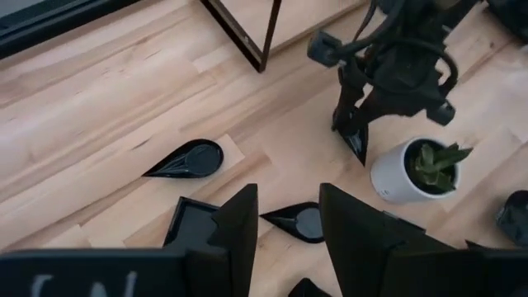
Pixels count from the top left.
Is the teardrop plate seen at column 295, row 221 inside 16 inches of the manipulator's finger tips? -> Yes
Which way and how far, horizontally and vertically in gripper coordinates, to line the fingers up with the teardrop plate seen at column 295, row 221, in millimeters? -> Go 26 millimeters to the right and 137 millimeters down.
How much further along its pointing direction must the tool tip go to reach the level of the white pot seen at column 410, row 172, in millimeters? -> I'd say 180 millimeters.
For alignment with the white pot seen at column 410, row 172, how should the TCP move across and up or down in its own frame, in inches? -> The in-plane displacement from the gripper axis to the white pot seen at column 410, row 172 amounts to 6.0 inches to the right and 2.8 inches down.
